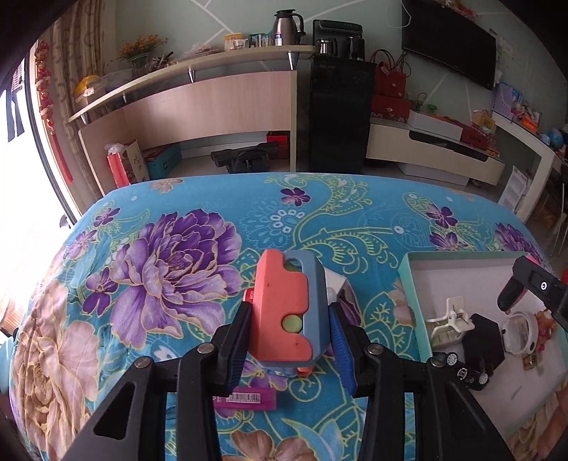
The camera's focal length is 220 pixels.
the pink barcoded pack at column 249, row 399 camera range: 5.3 inches.
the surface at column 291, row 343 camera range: 3.8 inches.
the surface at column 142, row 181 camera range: 43.8 inches.
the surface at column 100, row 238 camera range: 10.6 inches.
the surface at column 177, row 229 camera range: 11.0 inches.
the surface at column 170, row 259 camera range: 9.6 inches.
